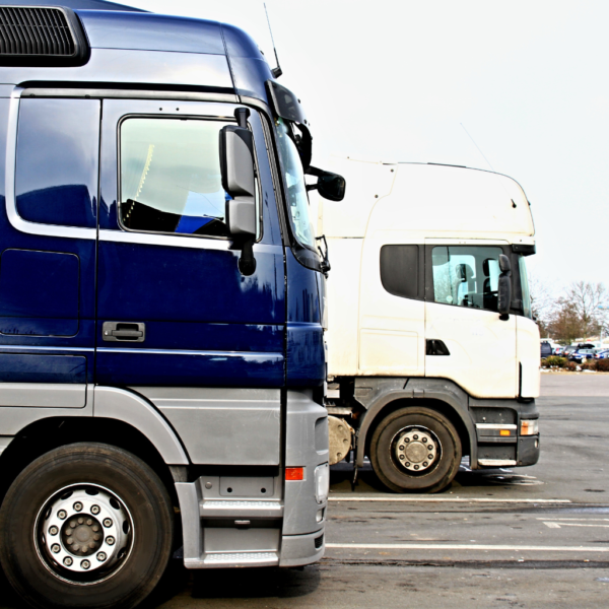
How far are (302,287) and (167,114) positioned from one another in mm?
1290

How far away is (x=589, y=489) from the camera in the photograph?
8.76 meters

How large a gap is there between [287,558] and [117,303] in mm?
1736

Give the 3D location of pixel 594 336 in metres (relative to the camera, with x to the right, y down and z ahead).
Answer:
(28.80, 3.18, 73.69)

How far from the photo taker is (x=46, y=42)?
4379mm

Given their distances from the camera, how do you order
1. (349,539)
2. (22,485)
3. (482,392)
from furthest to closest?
(482,392) > (349,539) > (22,485)

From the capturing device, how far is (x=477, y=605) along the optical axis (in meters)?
4.61

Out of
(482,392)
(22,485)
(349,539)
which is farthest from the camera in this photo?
(482,392)

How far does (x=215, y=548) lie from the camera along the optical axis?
164 inches

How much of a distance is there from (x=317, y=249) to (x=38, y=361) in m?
1.99

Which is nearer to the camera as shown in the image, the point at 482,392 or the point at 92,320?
the point at 92,320

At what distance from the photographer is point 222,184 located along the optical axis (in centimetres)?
413

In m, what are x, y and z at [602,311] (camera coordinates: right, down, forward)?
(28.73, 0.64, 71.50)

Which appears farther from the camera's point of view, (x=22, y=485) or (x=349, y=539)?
(x=349, y=539)

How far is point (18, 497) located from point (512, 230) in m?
6.11

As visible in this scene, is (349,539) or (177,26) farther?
(349,539)

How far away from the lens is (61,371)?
13.7ft

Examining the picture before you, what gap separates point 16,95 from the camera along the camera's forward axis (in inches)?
172

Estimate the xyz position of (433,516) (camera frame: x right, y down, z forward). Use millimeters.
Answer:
(1245, 2036, 7133)

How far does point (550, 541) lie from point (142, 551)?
3.69m

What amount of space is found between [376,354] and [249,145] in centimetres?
446

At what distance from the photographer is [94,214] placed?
429 cm

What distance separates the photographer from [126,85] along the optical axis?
14.4ft
